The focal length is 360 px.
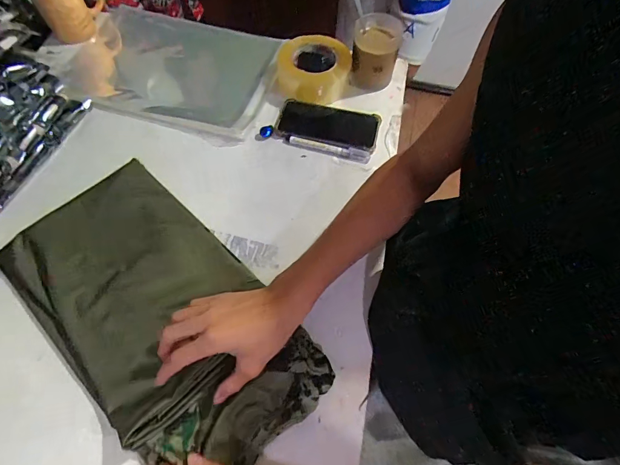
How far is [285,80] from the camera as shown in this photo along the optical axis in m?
0.620

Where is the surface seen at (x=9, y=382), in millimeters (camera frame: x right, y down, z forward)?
(-347, 174, 415)

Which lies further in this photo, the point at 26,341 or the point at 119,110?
the point at 119,110

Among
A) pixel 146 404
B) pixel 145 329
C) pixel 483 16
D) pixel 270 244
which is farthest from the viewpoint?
pixel 483 16

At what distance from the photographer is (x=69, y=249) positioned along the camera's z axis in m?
0.471

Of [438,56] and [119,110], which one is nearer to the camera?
[119,110]

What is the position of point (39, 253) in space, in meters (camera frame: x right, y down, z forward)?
(-0.356, 0.027, 0.472)

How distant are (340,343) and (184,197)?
0.307 meters

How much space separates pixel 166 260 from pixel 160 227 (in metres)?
0.054

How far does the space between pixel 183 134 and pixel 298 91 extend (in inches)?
8.05

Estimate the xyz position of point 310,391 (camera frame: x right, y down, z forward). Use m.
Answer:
(0.001, 0.174, 0.393)

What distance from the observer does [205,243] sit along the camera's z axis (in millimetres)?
482

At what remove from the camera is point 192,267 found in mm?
456

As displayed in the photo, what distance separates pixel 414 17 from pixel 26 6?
973 mm

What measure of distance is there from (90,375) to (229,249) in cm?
21.5

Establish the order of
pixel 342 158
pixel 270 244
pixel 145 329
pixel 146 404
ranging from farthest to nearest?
pixel 342 158 > pixel 270 244 > pixel 145 329 > pixel 146 404

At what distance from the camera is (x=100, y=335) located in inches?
16.44

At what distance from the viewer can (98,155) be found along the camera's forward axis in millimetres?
552

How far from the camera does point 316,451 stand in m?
0.384

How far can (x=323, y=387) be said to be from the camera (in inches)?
15.81

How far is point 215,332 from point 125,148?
0.366m

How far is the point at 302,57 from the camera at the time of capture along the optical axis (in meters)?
0.616
